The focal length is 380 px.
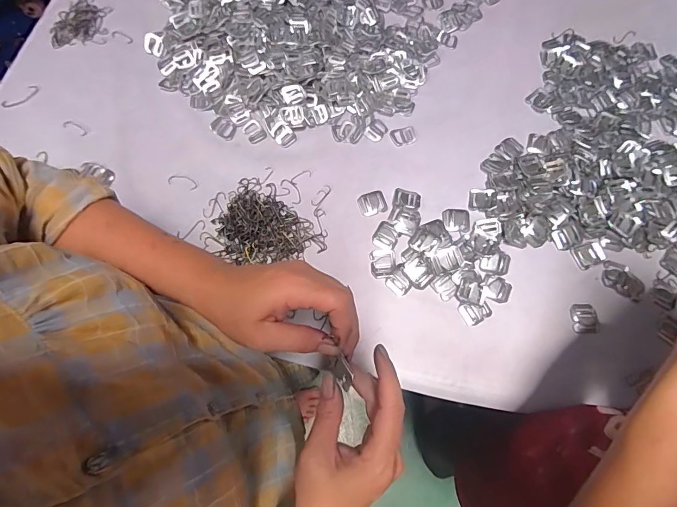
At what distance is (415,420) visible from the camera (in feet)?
3.469

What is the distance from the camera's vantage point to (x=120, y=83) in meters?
0.541

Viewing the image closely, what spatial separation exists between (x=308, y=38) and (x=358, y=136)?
15.5cm

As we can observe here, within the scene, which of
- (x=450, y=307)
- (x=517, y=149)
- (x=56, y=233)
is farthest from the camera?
(x=517, y=149)

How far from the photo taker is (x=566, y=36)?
0.574 metres

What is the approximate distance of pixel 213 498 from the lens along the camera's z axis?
23.5 centimetres

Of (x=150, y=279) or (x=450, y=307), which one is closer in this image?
(x=150, y=279)

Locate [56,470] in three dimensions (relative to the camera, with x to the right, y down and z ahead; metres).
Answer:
(-0.133, 0.102, 0.187)

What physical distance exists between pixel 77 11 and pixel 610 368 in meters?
0.866

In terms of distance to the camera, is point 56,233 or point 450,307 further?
point 450,307

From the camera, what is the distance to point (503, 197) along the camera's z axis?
1.607 feet

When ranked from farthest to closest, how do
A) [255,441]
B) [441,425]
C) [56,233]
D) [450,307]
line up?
[441,425], [450,307], [255,441], [56,233]

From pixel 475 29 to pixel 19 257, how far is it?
641 millimetres

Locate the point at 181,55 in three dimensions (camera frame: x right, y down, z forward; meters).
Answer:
(-0.222, -0.282, 0.533)

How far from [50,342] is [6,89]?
0.514 metres

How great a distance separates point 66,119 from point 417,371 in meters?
0.565

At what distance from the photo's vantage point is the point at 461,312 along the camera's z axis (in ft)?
1.510

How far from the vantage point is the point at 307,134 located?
1.707 feet

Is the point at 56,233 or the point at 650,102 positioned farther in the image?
the point at 650,102

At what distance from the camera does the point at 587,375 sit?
0.435 m

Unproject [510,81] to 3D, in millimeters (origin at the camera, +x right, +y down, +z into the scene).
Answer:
(256, -257, 552)

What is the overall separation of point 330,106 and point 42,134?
384 millimetres

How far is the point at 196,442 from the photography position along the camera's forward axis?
24.5 cm
